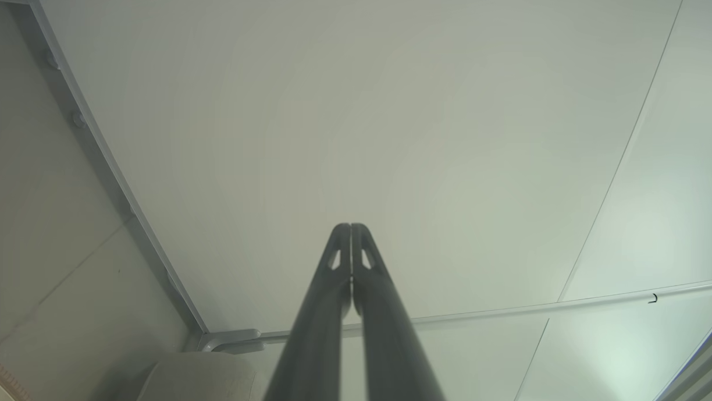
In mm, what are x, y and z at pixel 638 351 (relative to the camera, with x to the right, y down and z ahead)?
(1076, 577, 1052)

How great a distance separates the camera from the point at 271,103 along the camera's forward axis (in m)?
0.521

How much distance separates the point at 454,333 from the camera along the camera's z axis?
3.123 ft

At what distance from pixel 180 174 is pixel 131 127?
0.413 ft

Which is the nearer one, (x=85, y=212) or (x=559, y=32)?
(x=559, y=32)

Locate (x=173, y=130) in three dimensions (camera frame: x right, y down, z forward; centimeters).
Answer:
(-35.6, -13.7, 54.2)

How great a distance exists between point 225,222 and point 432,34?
58.4 cm

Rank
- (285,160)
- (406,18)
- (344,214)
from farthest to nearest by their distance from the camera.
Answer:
(344,214) > (285,160) > (406,18)

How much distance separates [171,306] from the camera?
2.703ft

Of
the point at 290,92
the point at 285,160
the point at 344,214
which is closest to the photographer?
the point at 290,92

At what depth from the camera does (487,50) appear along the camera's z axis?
0.481m

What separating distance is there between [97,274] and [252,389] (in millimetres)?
405

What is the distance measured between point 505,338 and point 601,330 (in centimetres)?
32.9

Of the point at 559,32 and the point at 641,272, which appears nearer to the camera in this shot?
the point at 559,32

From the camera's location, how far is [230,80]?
49.6 centimetres

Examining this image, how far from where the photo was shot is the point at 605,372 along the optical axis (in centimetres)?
113.4

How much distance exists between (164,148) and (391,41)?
484 millimetres

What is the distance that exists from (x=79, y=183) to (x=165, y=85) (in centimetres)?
28.6

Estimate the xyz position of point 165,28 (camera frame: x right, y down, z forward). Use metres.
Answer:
(-0.315, -0.284, 0.446)

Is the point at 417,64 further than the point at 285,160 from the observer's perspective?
No

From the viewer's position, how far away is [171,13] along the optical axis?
43.4cm

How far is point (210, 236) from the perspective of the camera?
691mm

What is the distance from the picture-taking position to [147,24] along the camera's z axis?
440 millimetres
